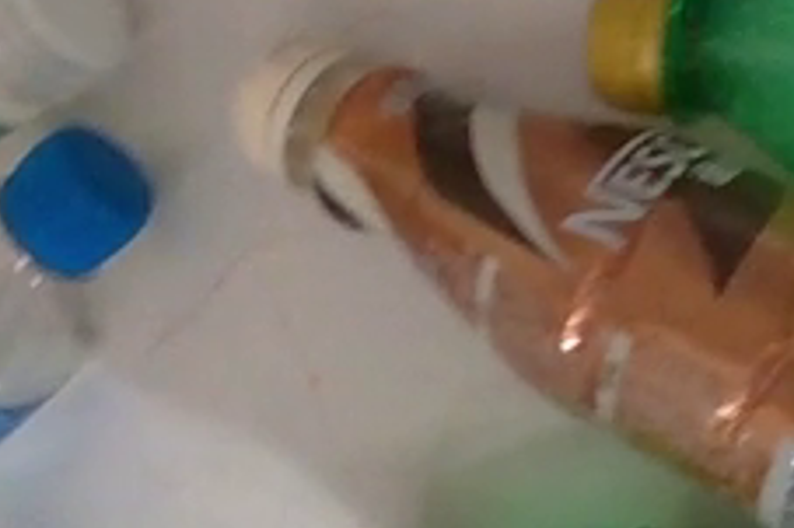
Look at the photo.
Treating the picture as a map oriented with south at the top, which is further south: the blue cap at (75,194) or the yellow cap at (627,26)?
the yellow cap
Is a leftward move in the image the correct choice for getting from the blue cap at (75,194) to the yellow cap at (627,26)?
no
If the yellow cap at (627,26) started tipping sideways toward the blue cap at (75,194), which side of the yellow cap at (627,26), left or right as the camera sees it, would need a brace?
left
